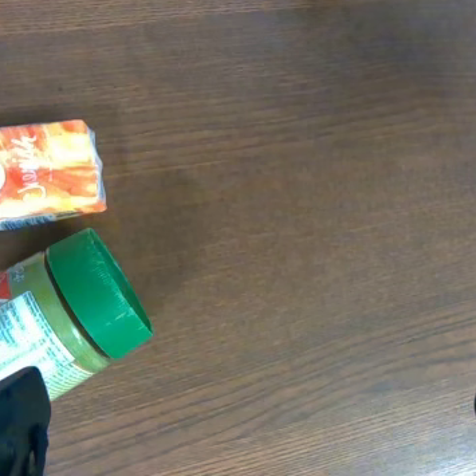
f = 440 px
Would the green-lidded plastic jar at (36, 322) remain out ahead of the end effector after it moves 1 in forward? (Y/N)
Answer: Y
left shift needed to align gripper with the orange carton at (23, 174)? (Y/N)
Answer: Y
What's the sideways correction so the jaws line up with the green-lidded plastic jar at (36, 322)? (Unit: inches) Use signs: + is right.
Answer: -3.9
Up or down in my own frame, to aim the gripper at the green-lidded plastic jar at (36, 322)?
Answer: down
